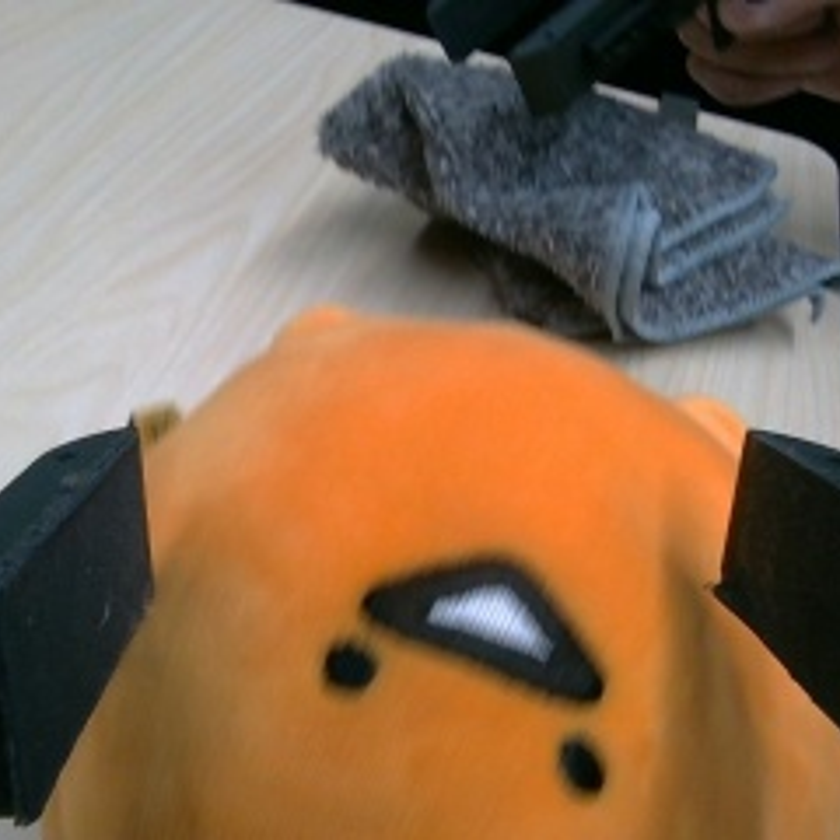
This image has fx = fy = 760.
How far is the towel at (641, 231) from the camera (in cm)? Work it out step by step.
Real size ≈ 19.4 cm
Opposite edges: (320, 137), (827, 286)
Size in the image = √((827 − 320)² + (286 − 137)²) = 528 px
Depth = focal length × real size ÷ size in the image = 760 × 19.4 ÷ 528 = 27.9 cm
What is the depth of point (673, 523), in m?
0.107
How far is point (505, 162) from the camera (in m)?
0.252
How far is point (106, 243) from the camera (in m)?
0.289
